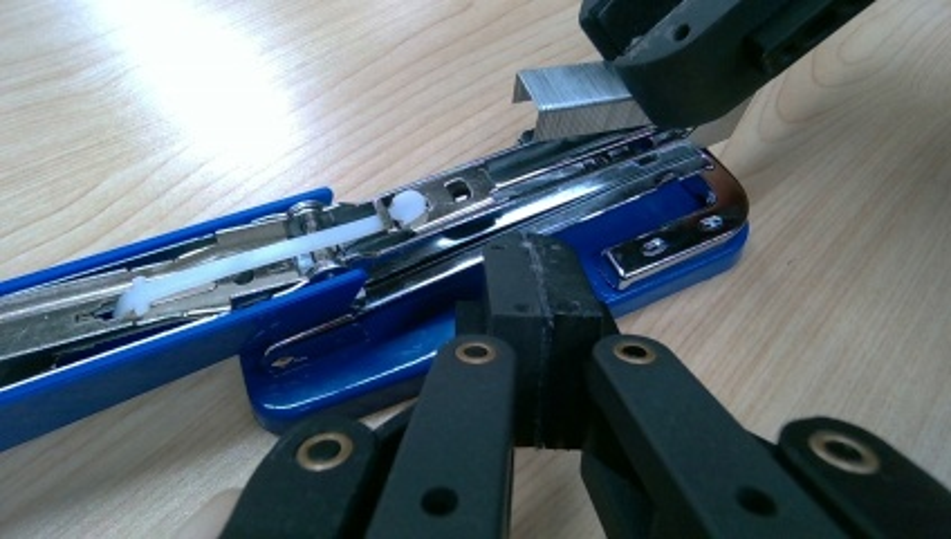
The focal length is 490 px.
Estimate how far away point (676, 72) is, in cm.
8.2
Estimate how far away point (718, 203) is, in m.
0.124
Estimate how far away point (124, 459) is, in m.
0.103
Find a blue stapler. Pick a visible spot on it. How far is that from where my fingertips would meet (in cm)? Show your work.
Where the fingertips would meet: at (517, 302), depth ≈ 11.4 cm
Blue stapler: at (312, 286), depth ≈ 9.0 cm
Forward = object depth − fingertip depth = 9.0 − 11.4 = -2.4 cm
Right of the fingertips ≈ -4.0 cm
Down from the fingertips ≈ -0.4 cm
Total distance = √(forward² + right² + down²) = √((-2.4)² + (-4.0)² + (-0.4)²) = 4.7 cm
